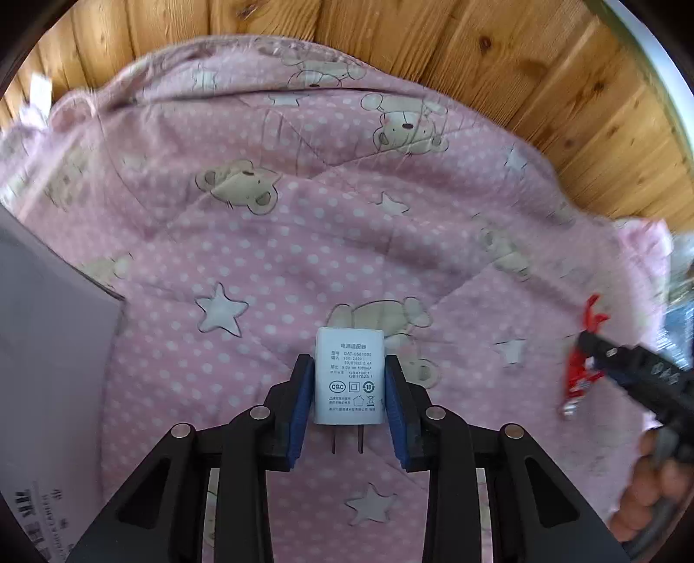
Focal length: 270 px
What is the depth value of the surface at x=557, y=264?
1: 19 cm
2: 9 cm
1
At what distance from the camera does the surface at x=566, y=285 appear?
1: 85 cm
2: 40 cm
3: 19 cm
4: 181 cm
3
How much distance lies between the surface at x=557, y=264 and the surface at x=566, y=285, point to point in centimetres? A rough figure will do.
2 cm
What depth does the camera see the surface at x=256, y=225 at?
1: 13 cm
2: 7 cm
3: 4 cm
1
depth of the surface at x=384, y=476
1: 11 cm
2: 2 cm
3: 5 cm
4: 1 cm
1
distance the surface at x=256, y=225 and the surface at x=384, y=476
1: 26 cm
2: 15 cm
2
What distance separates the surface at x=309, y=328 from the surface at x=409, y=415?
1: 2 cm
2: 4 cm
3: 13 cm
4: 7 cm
4
